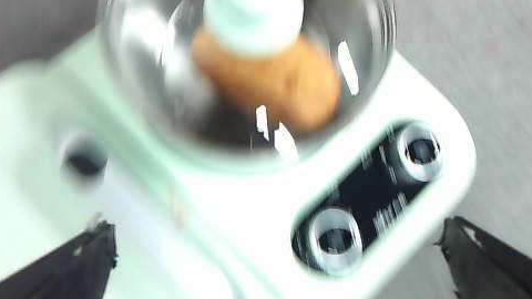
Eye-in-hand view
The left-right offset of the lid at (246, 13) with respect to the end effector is 17 millimeters left.
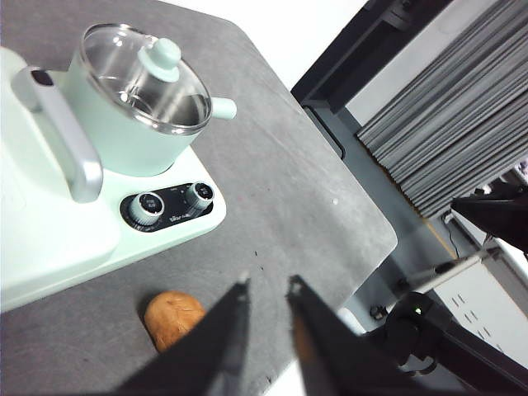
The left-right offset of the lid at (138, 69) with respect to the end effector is 144 millimeters left.
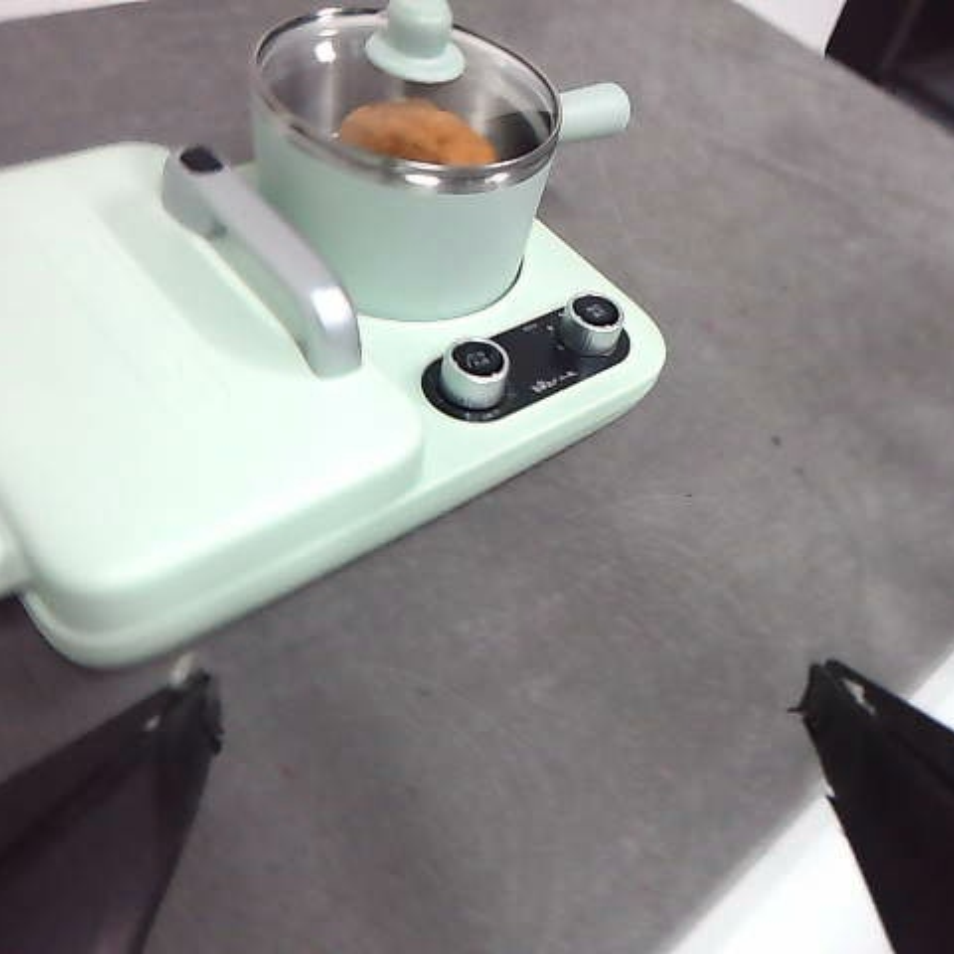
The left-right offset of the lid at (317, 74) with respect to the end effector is 107 millimeters left.
